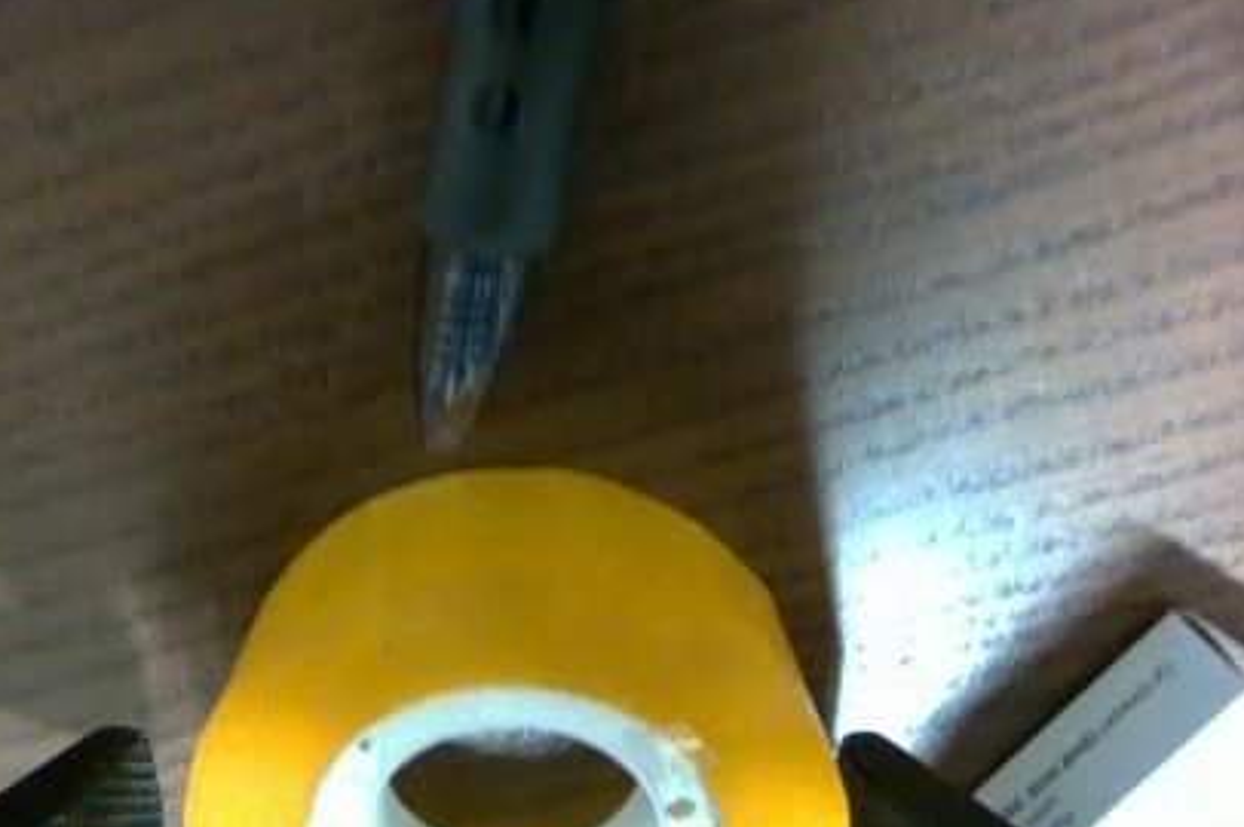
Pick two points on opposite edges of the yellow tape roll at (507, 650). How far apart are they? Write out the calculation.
Actual size ≈ 4.8 cm
Opposite edges: (206, 725), (822, 725)
Size in pixels = 822 - 206 = 616 px
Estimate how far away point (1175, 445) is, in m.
0.085
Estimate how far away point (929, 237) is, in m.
0.079
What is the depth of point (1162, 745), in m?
0.082
